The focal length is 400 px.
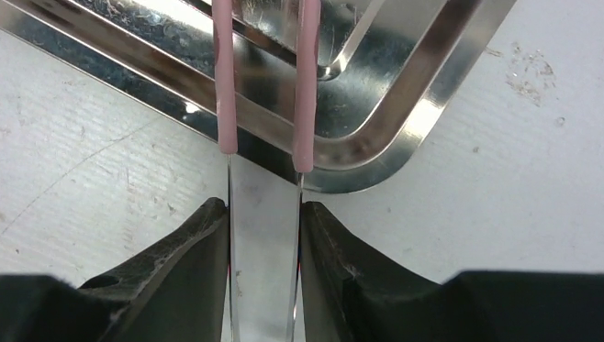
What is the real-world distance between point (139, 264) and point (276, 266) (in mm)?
110

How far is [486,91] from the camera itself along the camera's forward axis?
0.174 m

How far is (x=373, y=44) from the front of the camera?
162 millimetres

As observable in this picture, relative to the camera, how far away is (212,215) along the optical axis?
0.389 ft

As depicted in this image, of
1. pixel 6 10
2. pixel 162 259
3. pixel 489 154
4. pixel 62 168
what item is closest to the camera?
pixel 162 259

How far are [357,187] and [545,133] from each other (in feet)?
0.294

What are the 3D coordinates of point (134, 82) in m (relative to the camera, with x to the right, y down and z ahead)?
(-0.063, -0.034, 0.145)

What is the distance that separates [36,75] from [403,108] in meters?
0.148

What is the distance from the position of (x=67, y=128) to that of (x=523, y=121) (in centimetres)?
19.5

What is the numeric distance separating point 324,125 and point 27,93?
0.121 metres

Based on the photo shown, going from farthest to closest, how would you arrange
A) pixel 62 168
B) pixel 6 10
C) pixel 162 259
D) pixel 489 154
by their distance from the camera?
pixel 489 154 > pixel 62 168 > pixel 6 10 > pixel 162 259

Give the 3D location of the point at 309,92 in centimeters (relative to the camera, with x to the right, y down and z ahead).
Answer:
(0.2, -2.6, 13.3)

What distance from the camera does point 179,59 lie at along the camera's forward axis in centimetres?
15.3

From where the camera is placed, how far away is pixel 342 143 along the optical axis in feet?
0.562

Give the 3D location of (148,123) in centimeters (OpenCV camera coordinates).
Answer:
(-6.4, -2.0, 16.0)

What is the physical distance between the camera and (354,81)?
0.166m

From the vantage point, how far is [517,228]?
0.197 m

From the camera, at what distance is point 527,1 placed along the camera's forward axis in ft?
0.542

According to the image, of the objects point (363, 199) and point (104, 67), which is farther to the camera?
point (363, 199)

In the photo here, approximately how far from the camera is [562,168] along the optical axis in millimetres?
190

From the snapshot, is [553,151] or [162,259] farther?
[553,151]

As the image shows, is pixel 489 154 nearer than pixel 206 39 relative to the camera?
No
